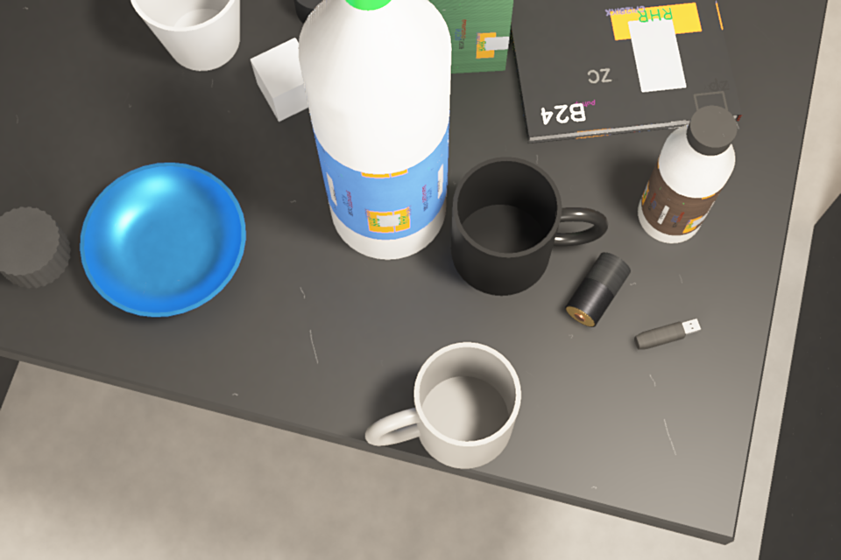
Camera distance of the surface at (756,65)?
Answer: 93 centimetres
Camera distance of the plug at (665,334)?
Answer: 84 centimetres
Camera distance of the battery at (597,289)?
Answer: 84 centimetres
Camera distance of the cap at (31,248)?
Answer: 85 centimetres
Camera distance of the cube at (281,79)?
Answer: 89 centimetres
Camera distance of the surface at (477,488)?
Answer: 154 centimetres
I want to know how far the battery at (597,289) is from the cap at (31,248).
Answer: 41 centimetres
